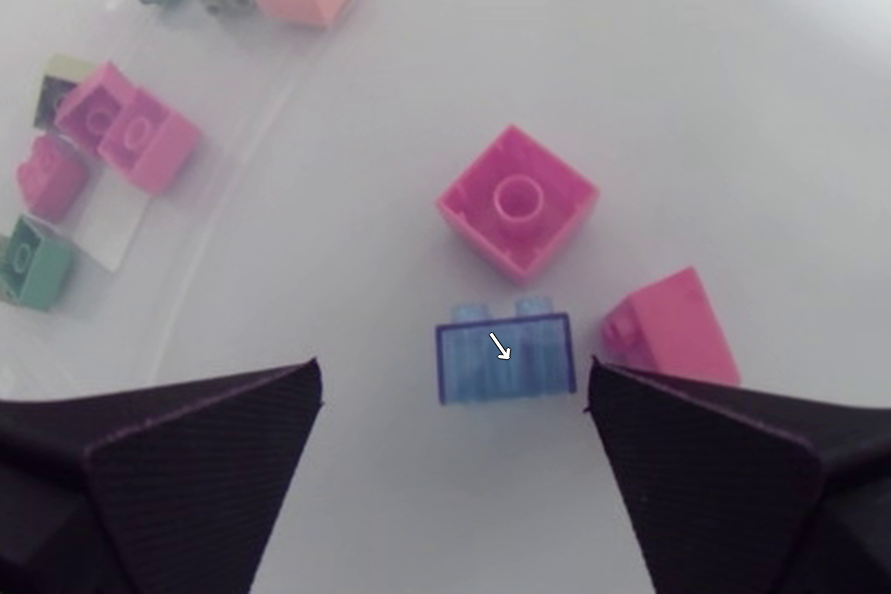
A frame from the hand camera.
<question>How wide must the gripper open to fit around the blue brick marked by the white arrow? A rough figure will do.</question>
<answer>19 millimetres.</answer>
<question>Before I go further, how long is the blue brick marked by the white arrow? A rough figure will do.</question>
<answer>31 millimetres.</answer>
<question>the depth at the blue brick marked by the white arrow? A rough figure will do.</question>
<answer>111 millimetres.</answer>
